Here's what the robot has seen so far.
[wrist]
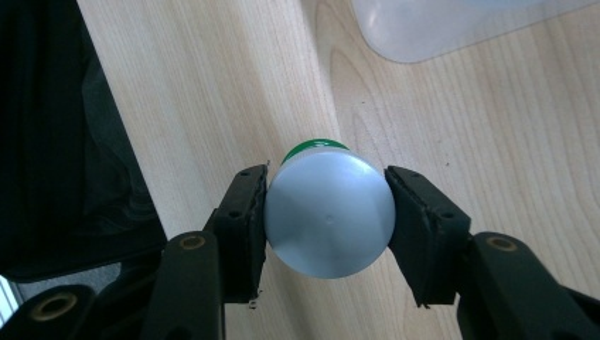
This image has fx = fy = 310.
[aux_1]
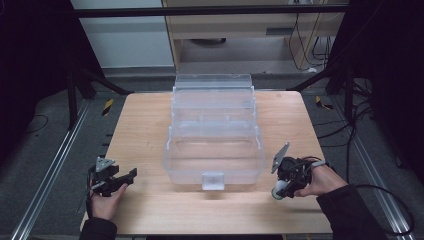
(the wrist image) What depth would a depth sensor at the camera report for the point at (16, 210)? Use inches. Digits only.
10.4
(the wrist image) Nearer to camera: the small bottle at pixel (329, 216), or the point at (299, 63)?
small bottle at pixel (329, 216)
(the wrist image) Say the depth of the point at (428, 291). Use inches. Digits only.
2.9
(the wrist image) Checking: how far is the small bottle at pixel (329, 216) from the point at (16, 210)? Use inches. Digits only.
12.2
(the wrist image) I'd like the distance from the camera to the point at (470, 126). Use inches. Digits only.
7.0
